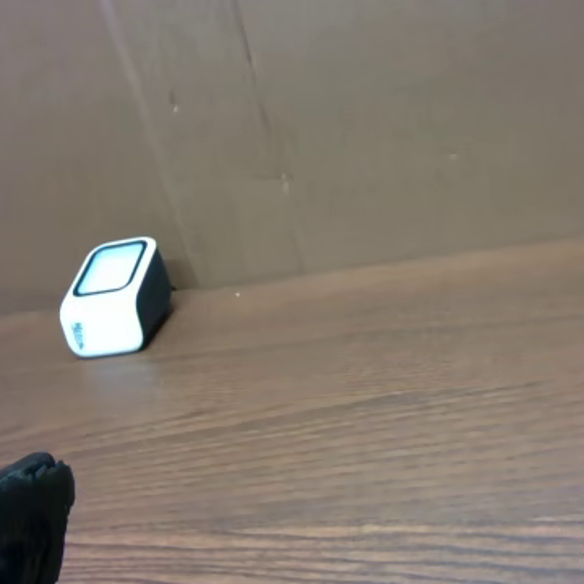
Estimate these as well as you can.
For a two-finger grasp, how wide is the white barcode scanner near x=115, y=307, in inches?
4.7 inches

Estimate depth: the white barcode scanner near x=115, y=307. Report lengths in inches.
21.4 inches

